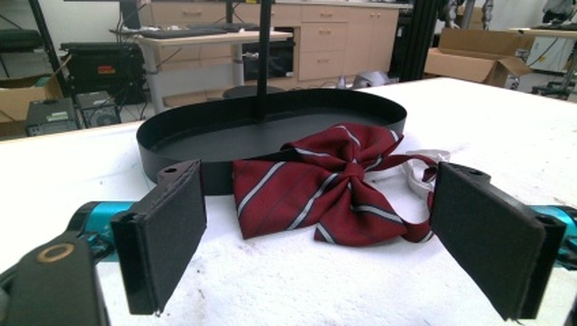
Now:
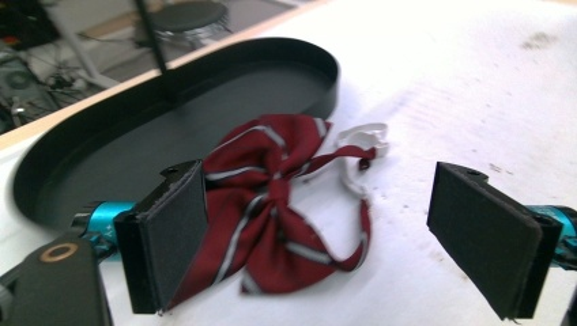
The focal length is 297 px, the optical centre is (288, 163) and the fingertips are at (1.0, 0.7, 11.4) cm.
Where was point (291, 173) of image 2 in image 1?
[367, 161]
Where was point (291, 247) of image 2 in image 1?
[365, 209]
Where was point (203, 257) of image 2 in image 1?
[283, 206]
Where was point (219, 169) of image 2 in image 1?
[306, 147]
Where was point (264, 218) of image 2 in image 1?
[341, 188]
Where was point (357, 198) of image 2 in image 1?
[422, 198]
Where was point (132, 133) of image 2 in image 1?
[222, 132]
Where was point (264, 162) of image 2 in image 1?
[343, 152]
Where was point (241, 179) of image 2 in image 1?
[322, 160]
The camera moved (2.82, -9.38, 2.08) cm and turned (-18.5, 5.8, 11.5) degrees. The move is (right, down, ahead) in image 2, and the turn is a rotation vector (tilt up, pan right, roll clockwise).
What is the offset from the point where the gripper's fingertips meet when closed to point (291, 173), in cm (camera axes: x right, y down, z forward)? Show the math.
Same point in image 1: (367, 161)
Lens distortion: small
Corrected for the turn = (367, 161) rotated by (18.5, -5.8, -11.5) degrees = (327, 49)
Disparity in y = 49 - 173 = -124 px
Pixels from centre = 49 - 163 = -114 px
Depth = (focal length * move down - pixels from centre * move ahead) / disparity = (297 * (-9.38) - (-114) * 2.08) / (-124) = (-2785.86 - (-237.12)) / (-124) = -2548.74 / (-124) = 20.6 cm
Right of the camera = (x - centre x) * depth / focal length = (291 - 288) * 20.6 / 297 = 0.2 cm
Down from the camera = (y - centre y) * depth / focal length = (173 - 163) * 20.6 / 297 = 0.7 cm
From the fingertips = (right, down, depth) - fingertips = (0.2, 0.7, 20.6) - (1.0, 0.7, 11.4) = (-0.8, 0.0, 9.2) cm
Is that point where the fingertips would close? no
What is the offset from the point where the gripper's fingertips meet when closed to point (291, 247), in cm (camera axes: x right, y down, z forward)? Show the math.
Same point in image 1: (365, 209)
Lens distortion: small
Corrected for the turn = (365, 209) rotated by (18.5, -5.8, -11.5) degrees = (332, 100)
Disparity in y = 100 - 247 = -147 px
Pixels from centre = 100 - 163 = -63 px
Depth = (focal length * move down - pixels from centre * move ahead) / disparity = (297 * (-9.38) - (-63) * 2.08) / (-147) = (-2785.86 - (-131.04)) / (-147) = -2654.82 / (-147) = 18.1 cm
Right of the camera = (x - centre x) * depth / focal length = (291 - 288) * 18.1 / 297 = 0.2 cm
Down from the camera = (y - centre y) * depth / focal length = (247 - 163) * 18.1 / 297 = 5.1 cm
From the fingertips = (right, down, depth) - fingertips = (0.2, 5.1, 18.1) - (1.0, 0.7, 11.4) = (-0.8, 4.4, 6.7) cm
Is that point where the fingertips would close? no
